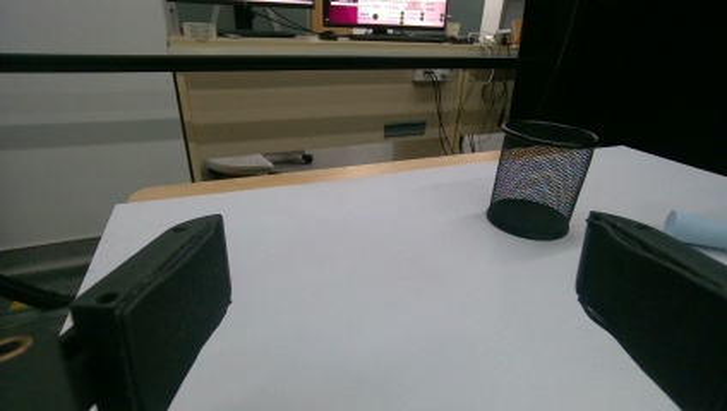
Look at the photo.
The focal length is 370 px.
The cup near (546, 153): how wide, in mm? approx. 75 mm
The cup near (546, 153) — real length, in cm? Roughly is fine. approx. 12 cm
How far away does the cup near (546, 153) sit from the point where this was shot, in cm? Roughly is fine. approx. 33 cm
